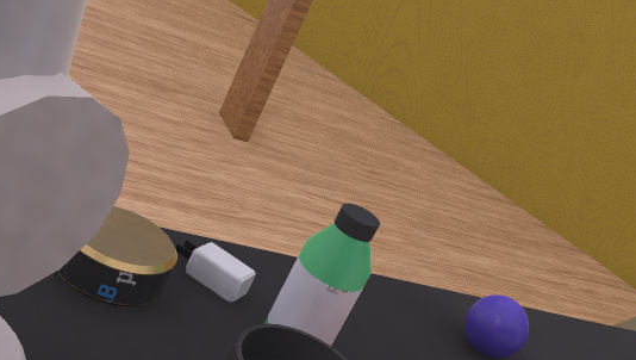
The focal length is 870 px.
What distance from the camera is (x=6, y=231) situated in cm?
36.1

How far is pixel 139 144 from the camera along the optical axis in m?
2.463

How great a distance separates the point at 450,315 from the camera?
831 millimetres

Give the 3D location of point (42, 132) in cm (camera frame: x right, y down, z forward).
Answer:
(-10.9, -1.9, 34.5)

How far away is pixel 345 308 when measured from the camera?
0.620 m

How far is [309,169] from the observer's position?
114.25 inches

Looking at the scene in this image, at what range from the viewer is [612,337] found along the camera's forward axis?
971 mm

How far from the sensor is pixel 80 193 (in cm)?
38.3

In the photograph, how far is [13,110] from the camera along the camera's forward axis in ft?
1.073

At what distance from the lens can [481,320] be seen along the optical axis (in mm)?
763
